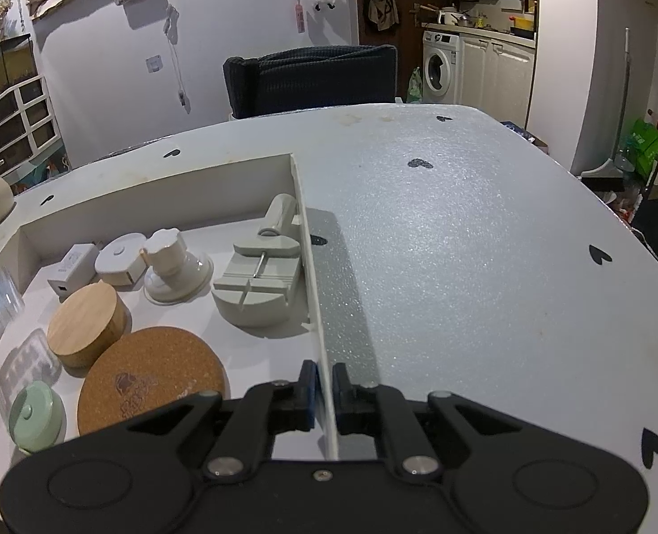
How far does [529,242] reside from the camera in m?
0.237

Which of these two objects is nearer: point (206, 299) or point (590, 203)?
point (206, 299)

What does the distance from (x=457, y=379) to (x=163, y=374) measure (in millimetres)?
158

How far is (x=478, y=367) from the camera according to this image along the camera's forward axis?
0.162m

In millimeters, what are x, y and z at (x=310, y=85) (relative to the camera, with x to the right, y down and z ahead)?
(-38, -377, 619)

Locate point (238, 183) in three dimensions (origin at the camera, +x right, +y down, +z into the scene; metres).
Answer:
(-0.075, -0.071, 0.267)

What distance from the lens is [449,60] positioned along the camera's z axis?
210.1 centimetres

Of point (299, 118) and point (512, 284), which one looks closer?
point (512, 284)

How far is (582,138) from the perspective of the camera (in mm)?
1127

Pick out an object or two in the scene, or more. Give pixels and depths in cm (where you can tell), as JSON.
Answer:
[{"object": "small green jar", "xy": [35, 416]}, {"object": "dark chair", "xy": [310, 77], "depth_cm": 60.6}, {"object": "white table", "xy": [453, 246], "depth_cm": 23.8}]

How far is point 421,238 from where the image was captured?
0.808 ft

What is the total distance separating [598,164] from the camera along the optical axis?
3.919ft

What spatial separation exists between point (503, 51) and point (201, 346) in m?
2.191

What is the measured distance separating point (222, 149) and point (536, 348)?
16.75 inches

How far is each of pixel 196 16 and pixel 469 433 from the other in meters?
1.202

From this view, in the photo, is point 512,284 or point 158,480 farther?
point 512,284

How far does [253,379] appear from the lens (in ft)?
0.542

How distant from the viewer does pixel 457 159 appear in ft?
1.149
